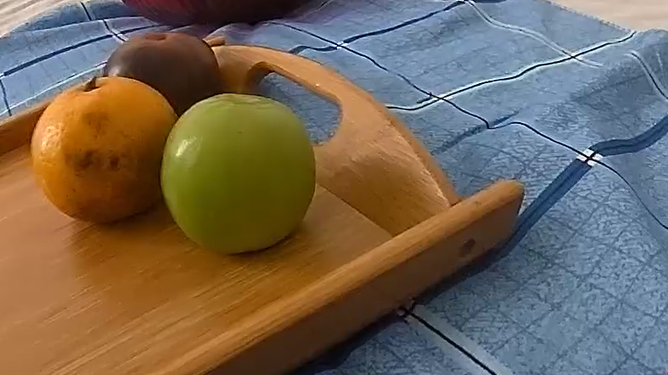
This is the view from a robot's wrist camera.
1. How wide is the green fruit at (239, 167) where the fingers would close on it?
2.2 inches
